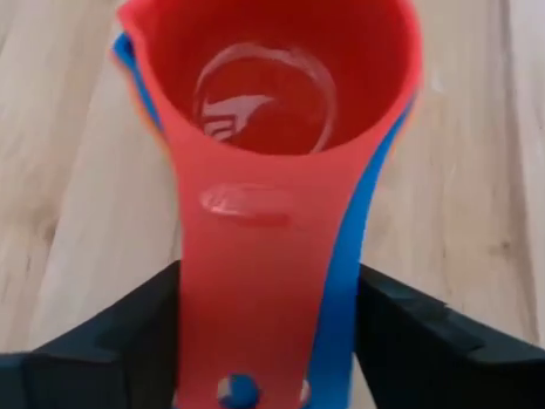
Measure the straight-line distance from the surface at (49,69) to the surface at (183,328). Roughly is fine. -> 14 centimeters
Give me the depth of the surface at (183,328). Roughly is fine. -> 8 centimeters
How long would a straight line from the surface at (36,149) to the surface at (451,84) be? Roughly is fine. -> 18 centimeters
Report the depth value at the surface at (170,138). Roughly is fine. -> 8 centimeters
